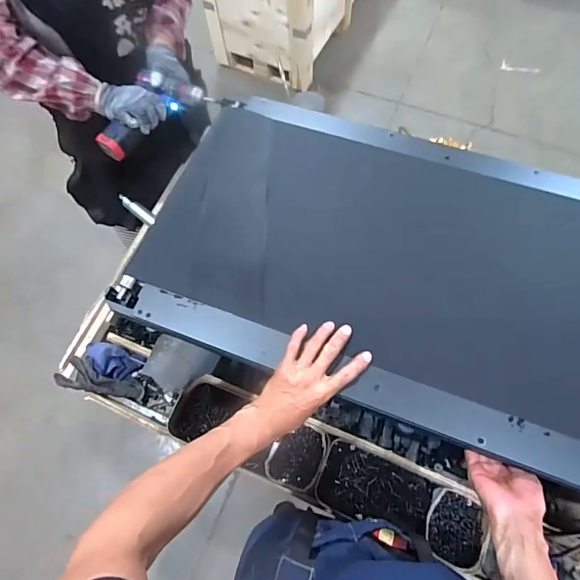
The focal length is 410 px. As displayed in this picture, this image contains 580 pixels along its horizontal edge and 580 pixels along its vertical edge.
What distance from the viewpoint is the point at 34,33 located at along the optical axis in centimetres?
75.8

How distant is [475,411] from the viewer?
0.570 metres

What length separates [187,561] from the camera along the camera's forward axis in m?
1.320

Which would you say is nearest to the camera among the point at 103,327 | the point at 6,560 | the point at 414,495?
the point at 414,495

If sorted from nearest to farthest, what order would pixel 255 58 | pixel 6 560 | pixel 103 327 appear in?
1. pixel 103 327
2. pixel 6 560
3. pixel 255 58

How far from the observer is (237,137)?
0.750m

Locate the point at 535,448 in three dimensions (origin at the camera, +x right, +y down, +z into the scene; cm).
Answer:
(32.7, 21.1, 54.7)

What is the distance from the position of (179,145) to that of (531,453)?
1055 millimetres

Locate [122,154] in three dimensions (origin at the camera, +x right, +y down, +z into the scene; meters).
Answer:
(-0.327, -0.265, 0.803)

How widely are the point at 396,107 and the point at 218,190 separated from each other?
5.252ft

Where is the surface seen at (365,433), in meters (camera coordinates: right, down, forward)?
(0.145, 0.277, 0.792)

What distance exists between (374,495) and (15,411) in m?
1.488

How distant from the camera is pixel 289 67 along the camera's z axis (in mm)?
1886

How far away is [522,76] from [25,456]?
2837 mm

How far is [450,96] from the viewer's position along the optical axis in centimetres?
191.0

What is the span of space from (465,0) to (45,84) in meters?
2.162

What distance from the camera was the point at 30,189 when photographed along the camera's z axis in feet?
5.766

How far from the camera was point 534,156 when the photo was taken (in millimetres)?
1894

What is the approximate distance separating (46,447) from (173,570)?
74.9cm

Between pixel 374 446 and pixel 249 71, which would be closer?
pixel 374 446

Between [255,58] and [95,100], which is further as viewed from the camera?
[255,58]

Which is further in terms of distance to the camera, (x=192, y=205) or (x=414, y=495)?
(x=414, y=495)

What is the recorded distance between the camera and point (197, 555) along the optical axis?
4.350 feet
